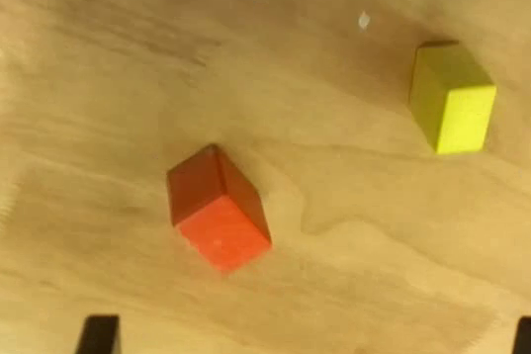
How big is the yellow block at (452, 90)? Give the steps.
Actual size ≈ 4.5 cm
Endpoints: (452, 42), (452, 153)
Size in pixels = 153 − 42 = 111 px
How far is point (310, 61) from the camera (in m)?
0.29
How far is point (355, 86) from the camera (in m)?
0.30
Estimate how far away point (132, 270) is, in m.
0.36
